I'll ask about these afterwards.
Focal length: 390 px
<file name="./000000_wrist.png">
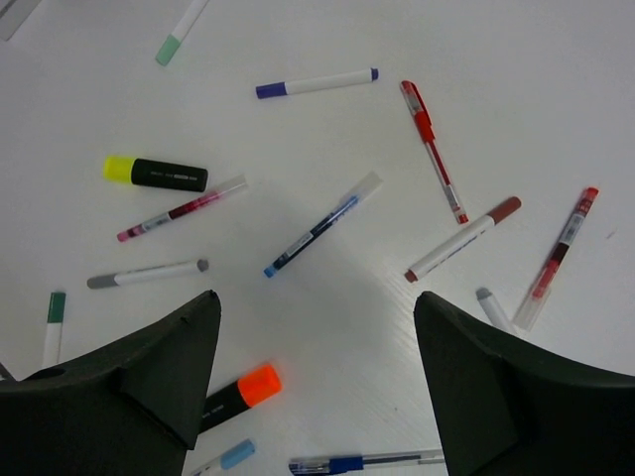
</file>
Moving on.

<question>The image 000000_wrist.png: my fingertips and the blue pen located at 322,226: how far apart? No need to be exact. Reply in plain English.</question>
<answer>The distance from the fingertips to the blue pen located at 322,226 is 220 millimeters.</answer>
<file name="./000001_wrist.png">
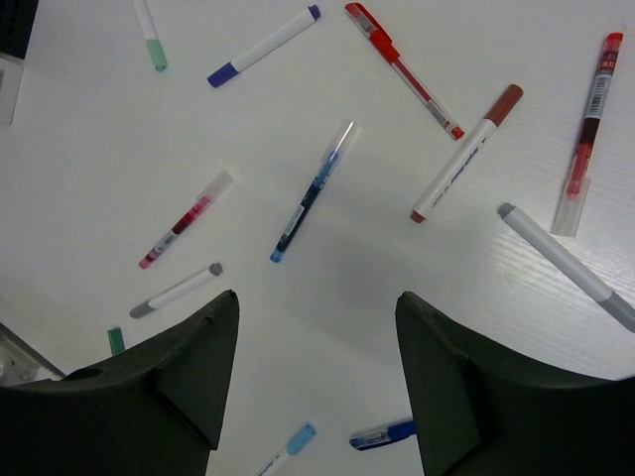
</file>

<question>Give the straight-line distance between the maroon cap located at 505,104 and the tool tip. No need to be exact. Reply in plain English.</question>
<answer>Measured at the fingertips, my distance to the maroon cap located at 505,104 is 228 millimeters.</answer>
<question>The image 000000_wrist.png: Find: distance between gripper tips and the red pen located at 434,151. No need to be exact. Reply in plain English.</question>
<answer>Straight-line range from the fingertips to the red pen located at 434,151: 264 millimeters.</answer>
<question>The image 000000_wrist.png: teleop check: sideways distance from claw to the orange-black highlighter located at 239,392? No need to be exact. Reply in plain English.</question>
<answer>The left/right displacement of the orange-black highlighter located at 239,392 relative to the tool tip is 72 millimeters to the left.</answer>
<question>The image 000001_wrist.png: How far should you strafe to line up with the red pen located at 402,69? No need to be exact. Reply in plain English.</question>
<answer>Lining my fingers up with the red pen located at 402,69 takes a sideways move of 67 millimeters to the right.</answer>
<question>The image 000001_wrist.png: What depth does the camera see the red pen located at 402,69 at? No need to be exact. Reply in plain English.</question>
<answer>The red pen located at 402,69 is at a depth of 313 millimeters.</answer>
